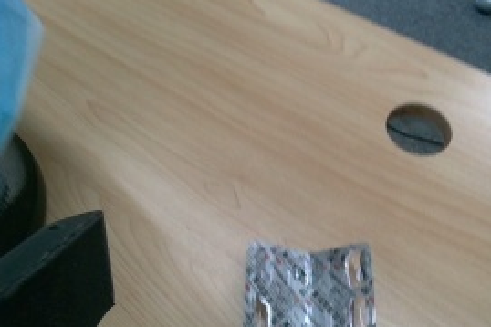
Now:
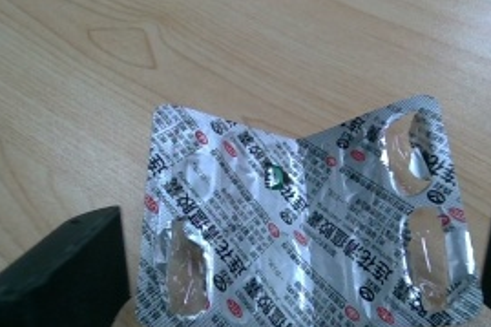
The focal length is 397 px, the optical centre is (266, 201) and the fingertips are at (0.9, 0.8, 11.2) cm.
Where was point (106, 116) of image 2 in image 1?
[217, 234]
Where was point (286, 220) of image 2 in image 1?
[302, 294]
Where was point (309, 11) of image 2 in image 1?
[319, 178]
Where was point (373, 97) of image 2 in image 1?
[349, 230]
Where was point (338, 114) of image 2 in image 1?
[330, 238]
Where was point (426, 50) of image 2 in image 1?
[380, 204]
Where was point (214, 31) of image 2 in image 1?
[269, 187]
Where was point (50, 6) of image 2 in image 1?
[185, 169]
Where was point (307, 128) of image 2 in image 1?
[314, 245]
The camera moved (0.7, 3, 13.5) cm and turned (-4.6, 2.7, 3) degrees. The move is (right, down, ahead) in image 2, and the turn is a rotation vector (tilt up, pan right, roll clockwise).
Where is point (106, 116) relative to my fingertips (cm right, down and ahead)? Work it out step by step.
In image 1: (217, 234)
Lens distortion: small
Corrected for the turn = (217, 234) rotated by (4.6, -2.7, -3) degrees = (199, 205)
Parallax in x = 199 - 106 = 93 px
Pixels from centre = 199 - 266 = -67 px
Depth = (focal length * move right - pixels from centre * move ahead) / parallax = (397 * 0.7 - (-67) * 13.5) / 93 = (277.9 - (-904.5)) / 93 = 1182.4 / 93 = 12.7 cm
Right of the camera = (x - centre x) * depth / focal length = (106 - 266) * 12.7 / 397 = -5.1 cm
Down from the camera = (y - centre y) * depth / focal length = (116 - 201) * 12.7 / 397 = -2.7 cm
From the fingertips = (right, down, depth) - fingertips = (-5.1, -2.7, 12.7) - (0.9, 0.8, 11.2) = (-6.0, -3.5, 1.5) cm
Would the fingertips close on that exact spot? no
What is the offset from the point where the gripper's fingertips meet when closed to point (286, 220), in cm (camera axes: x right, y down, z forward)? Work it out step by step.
In image 1: (302, 294)
Lens distortion: small
Corrected for the turn = (302, 294) rotated by (4.6, -2.7, -3) degrees = (287, 259)
Parallax in y = 259 - 220 = 39 px
Pixels from centre = 259 - 201 = 58 px
Depth = (focal length * move down - pixels from centre * move ahead) / parallax = (397 * 3 - 58 * 13.5) / 39 = (1191 - 783) / 39 = 408 / 39 = 10.5 cm
Right of the camera = (x - centre x) * depth / focal length = (286 - 266) * 10.5 / 397 = 0.5 cm
Down from the camera = (y - centre y) * depth / focal length = (220 - 201) * 10.5 / 397 = 0.5 cm
From the fingertips = (right, down, depth) - fingertips = (0.5, 0.5, 10.5) - (0.9, 0.8, 11.2) = (-0.4, -0.3, -0.7) cm
Would the fingertips close on that exact spot? yes
